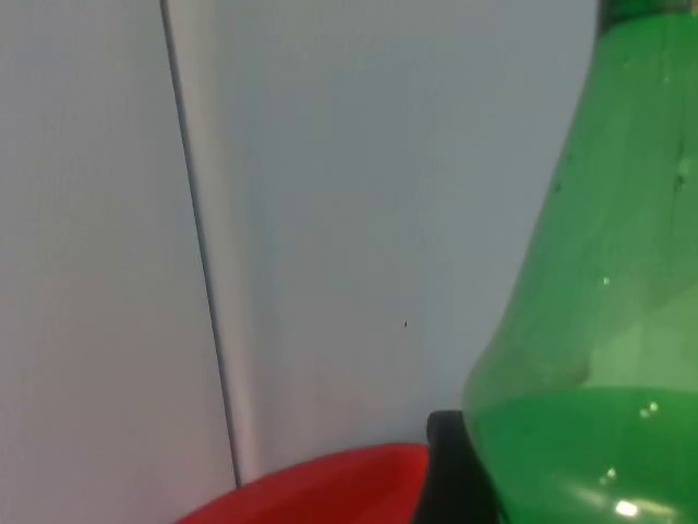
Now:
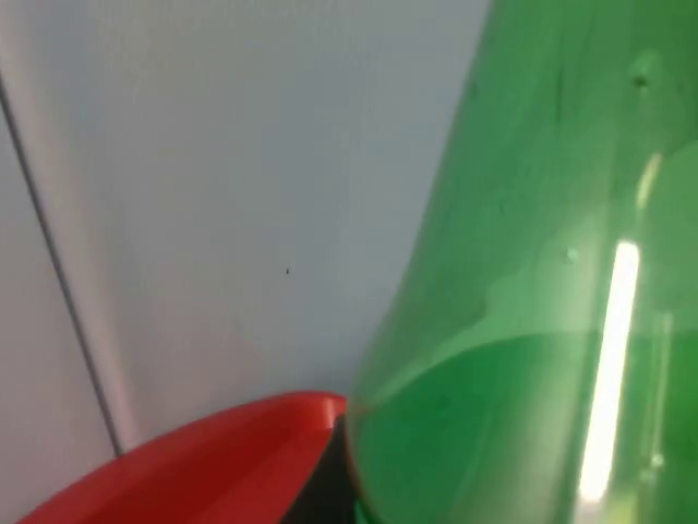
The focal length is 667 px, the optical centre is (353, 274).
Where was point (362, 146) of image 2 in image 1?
[488, 214]
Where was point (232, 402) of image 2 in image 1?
[343, 450]
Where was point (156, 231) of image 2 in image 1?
[297, 287]
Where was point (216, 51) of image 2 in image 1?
[369, 126]
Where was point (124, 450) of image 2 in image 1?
[244, 481]
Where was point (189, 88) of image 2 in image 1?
[341, 159]
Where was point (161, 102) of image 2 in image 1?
[317, 171]
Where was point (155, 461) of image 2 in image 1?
[273, 502]
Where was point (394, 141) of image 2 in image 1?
[518, 210]
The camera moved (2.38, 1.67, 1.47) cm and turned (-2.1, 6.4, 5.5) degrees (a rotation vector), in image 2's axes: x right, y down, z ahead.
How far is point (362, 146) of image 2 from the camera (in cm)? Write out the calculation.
In image 1: (488, 214)
Lens distortion: small
With the camera's turn undone = (488, 214) rotated by (2.1, -6.4, -5.5) degrees = (405, 181)
Disparity in x = 405 - 362 = 43 px
Pixels from centre = 405 - 353 = 52 px
Depth = (focal length × move right - pixels from centre × move ahead) / disparity = (667 × 2.38 - 52 × 1.47) / 43 = (1587.46 - 76.44) / 43 = 1511.02 / 43 = 35.1 cm
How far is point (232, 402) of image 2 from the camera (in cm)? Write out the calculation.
In image 1: (343, 450)
Lens distortion: small
With the camera's turn undone = (343, 450) rotated by (2.1, -6.4, -5.5) degrees = (284, 429)
Disparity in x = 284 - 232 = 52 px
Pixels from centre = 284 - 353 = -69 px
Depth = (focal length × move right - pixels from centre × move ahead) / disparity = (667 × 2.38 - (-69) × 1.47) / 52 = (1587.46 - (-101.43)) / 52 = 1688.89 / 52 = 32.5 cm
